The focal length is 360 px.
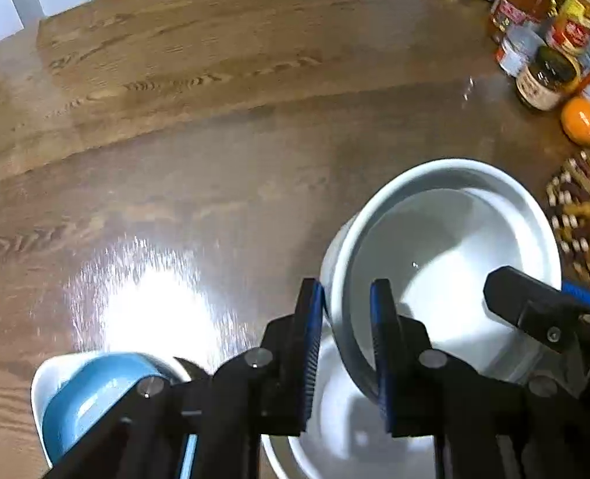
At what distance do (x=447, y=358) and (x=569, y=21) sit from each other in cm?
48.6

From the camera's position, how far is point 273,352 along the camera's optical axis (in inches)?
3.40

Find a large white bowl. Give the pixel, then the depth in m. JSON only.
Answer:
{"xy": [450, 251], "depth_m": 0.131}

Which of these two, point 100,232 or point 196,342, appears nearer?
point 196,342

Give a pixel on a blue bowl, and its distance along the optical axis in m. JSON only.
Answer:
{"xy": [89, 396], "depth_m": 0.214}

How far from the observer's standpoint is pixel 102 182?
296 millimetres

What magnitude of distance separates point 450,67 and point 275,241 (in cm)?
29.5

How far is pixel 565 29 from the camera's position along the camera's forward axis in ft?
0.999

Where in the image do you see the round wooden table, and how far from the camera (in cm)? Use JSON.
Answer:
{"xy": [176, 100], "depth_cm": 33.1}

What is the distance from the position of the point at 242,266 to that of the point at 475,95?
1.027 ft

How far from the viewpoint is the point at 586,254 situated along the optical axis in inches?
9.74

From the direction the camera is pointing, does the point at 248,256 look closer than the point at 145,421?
No

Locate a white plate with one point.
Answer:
[351,466]

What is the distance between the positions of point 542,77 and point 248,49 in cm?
33.5

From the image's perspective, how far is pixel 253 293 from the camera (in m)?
0.264

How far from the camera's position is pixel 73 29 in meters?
0.387

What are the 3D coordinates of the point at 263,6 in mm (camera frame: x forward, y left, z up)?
(393, 52, 298)

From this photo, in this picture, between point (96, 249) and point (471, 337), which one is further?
point (96, 249)

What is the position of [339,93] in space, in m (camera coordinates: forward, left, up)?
(0.337, -0.042, 0.147)

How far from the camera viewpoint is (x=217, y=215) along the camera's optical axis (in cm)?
28.6

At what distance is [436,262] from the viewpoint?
0.135 m
